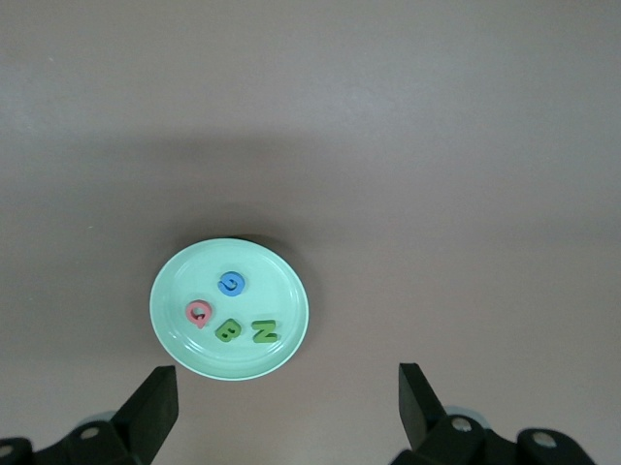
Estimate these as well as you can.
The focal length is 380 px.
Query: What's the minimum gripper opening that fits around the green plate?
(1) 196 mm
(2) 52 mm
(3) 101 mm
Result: 1
